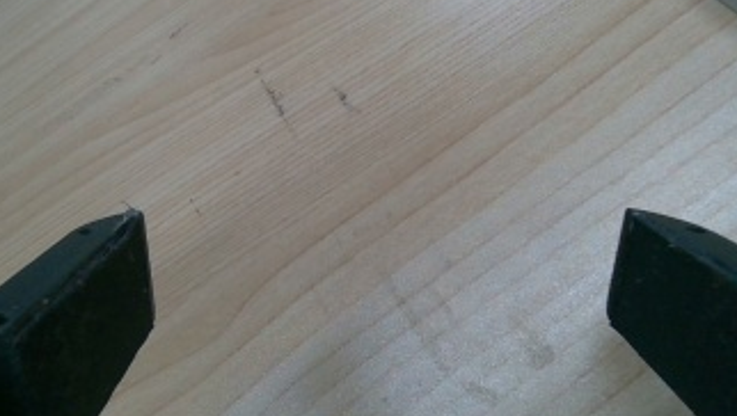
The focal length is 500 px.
- Determine the distance from the surface at column 252, row 218 to the surface at column 378, row 78.
- Approximately 2.6 inches.
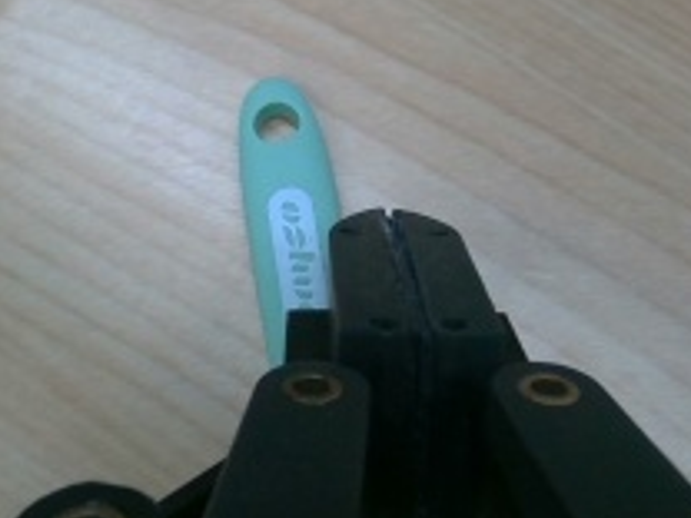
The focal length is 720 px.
- Determine the distance from the surface at column 48, row 380 to the surface at column 157, row 174.
- Approximately 1.5 inches.
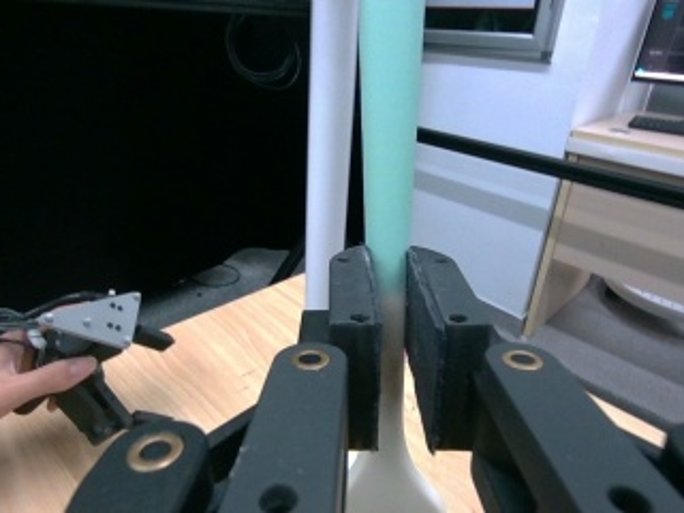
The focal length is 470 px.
- Determine the distance from the surface at column 676, row 308 to the surface at column 509, row 246.
- Approximately 25.7 inches.
